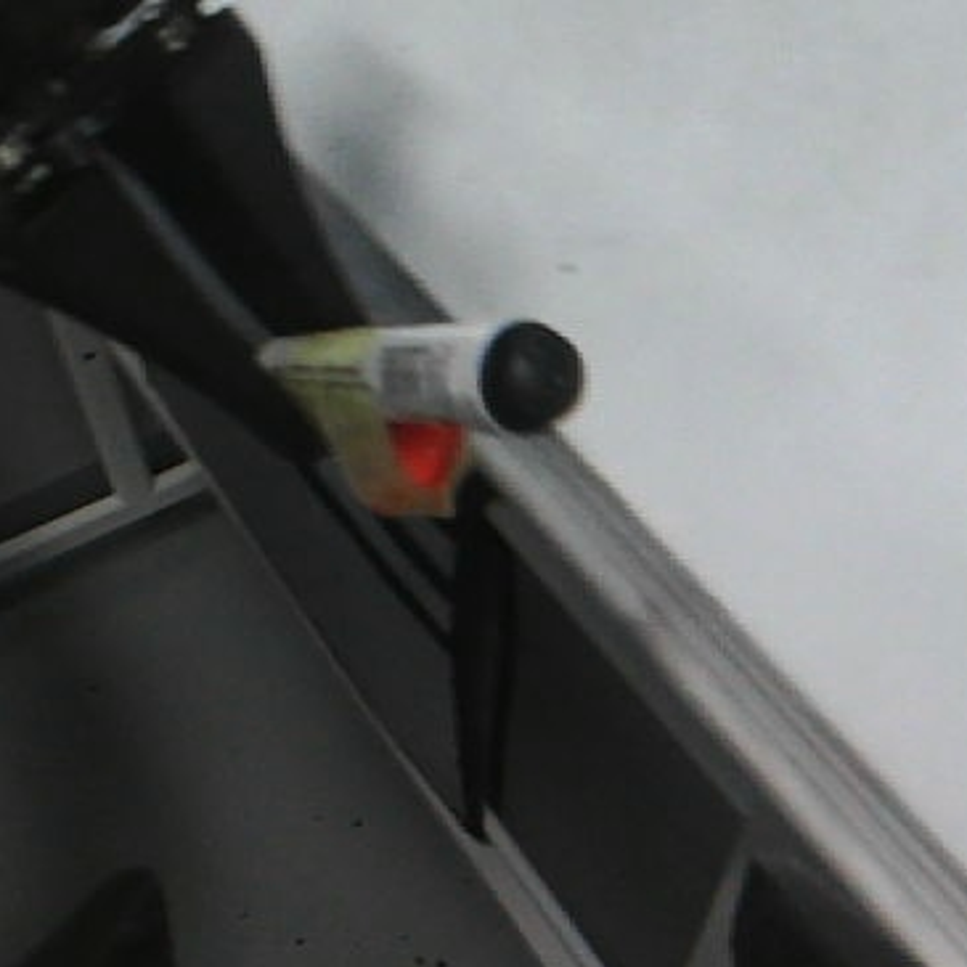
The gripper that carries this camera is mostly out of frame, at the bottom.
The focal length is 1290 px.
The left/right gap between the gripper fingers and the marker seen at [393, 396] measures 0.011 m left.
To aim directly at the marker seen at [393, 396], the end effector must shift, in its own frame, up.
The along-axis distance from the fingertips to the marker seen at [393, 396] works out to 0.112 m.
